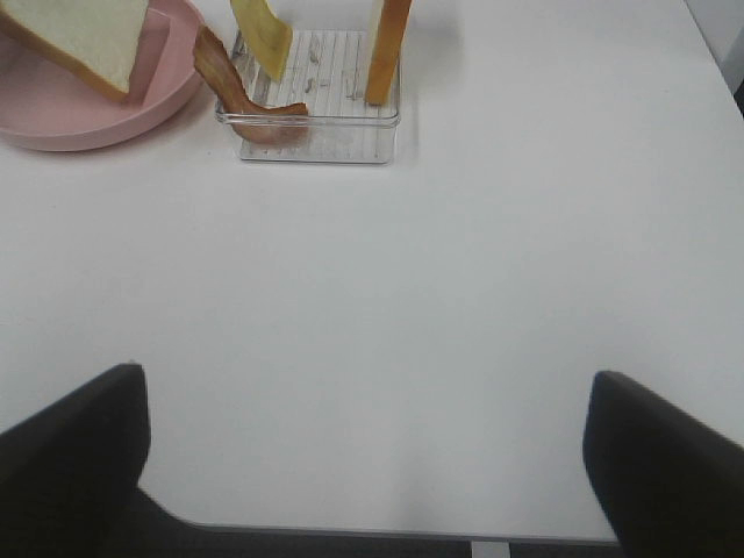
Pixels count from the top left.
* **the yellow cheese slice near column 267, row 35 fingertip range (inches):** 17.6
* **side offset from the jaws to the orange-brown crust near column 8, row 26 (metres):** 0.255 left
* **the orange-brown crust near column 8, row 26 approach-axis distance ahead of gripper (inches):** 14.1
